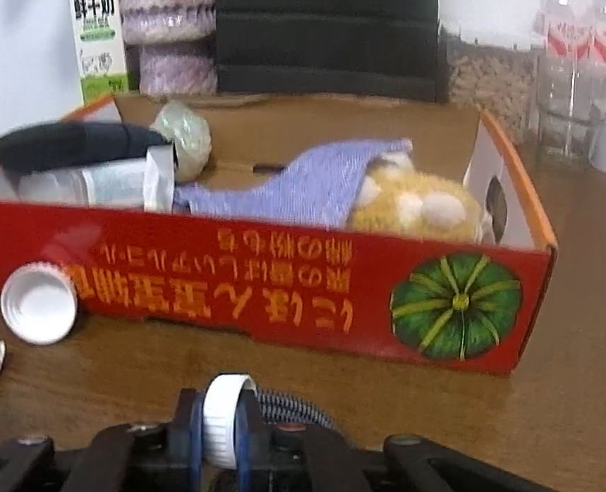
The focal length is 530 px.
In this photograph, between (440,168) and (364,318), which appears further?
(440,168)

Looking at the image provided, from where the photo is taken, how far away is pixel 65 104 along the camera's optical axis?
81.1cm

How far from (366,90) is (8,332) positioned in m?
0.439

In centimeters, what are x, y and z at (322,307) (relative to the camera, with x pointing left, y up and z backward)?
(-0.9, -2.8, -23.5)

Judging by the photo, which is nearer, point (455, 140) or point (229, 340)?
point (229, 340)

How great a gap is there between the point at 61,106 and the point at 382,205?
0.724 meters

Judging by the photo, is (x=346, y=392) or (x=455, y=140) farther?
(x=455, y=140)

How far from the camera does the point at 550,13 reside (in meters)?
0.510

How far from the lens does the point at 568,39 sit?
507 mm

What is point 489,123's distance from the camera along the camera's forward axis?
36.5cm

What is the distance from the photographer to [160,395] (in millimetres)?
222

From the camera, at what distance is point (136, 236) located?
0.233 metres

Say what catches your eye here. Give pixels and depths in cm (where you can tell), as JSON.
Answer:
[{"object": "clear bottle", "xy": [102, 185]}, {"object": "black pouch", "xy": [73, 146], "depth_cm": 28.0}, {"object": "red box", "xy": [286, 290], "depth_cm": 23.4}, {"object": "purple cloth", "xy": [314, 185], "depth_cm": 31.4}, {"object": "yellow plush", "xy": [419, 208], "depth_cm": 29.4}, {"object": "large cap", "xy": [39, 304], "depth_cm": 24.9}]

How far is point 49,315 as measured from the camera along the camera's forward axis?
24.9 centimetres

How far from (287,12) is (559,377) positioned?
1.533ft

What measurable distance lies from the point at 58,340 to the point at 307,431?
0.198 m

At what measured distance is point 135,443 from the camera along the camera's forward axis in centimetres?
8.8

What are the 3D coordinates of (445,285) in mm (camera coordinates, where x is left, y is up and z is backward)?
(-61, -16, -217)
